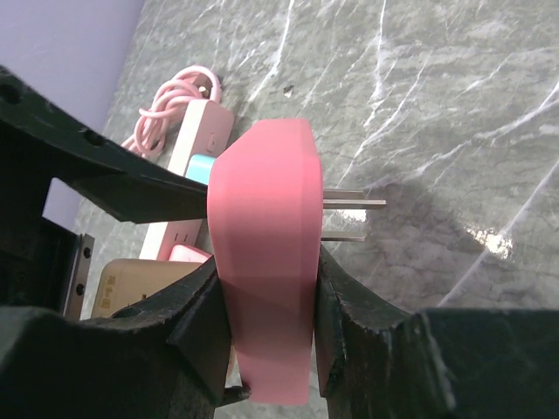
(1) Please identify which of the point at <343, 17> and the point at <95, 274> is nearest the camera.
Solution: the point at <343, 17>
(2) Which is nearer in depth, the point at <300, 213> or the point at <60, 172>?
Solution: the point at <300, 213>
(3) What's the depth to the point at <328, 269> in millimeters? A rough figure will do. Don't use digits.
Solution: one hundred nine millimetres
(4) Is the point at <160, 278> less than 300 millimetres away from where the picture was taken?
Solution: yep
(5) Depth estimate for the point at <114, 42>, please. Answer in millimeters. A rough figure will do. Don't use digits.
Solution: six hundred ninety-two millimetres
